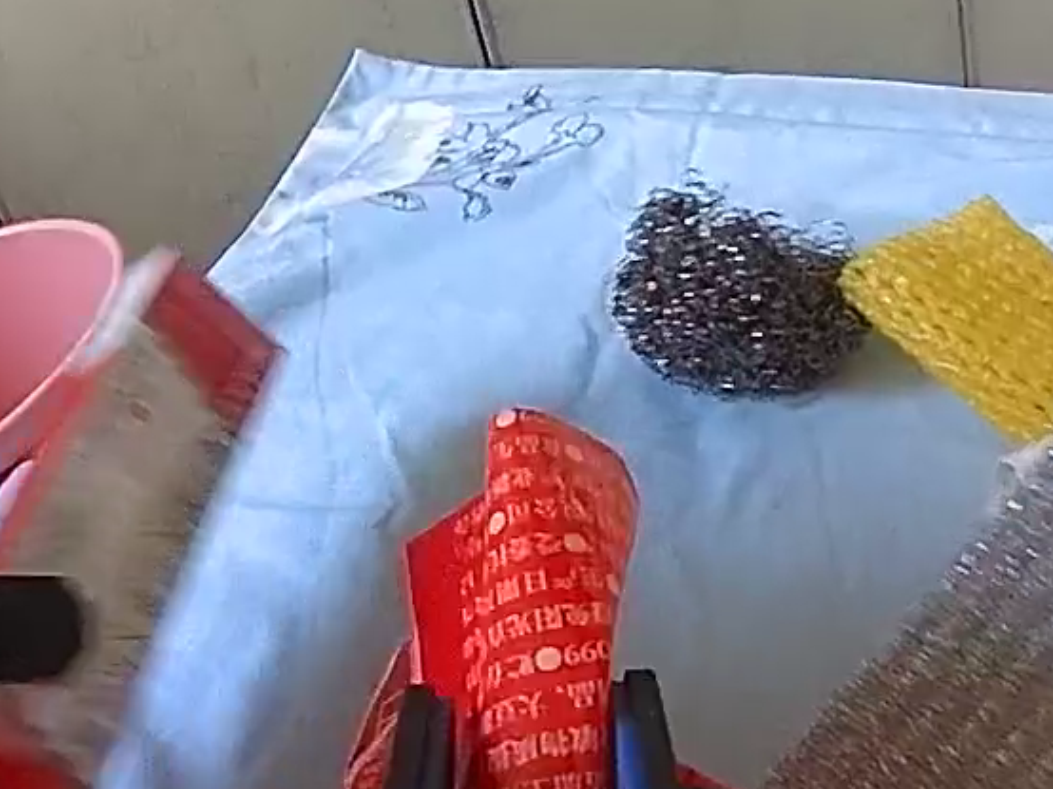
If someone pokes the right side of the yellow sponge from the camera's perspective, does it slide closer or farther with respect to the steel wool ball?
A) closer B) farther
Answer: A
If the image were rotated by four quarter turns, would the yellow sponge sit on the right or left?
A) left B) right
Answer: B
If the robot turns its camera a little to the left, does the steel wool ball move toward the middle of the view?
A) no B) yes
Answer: A
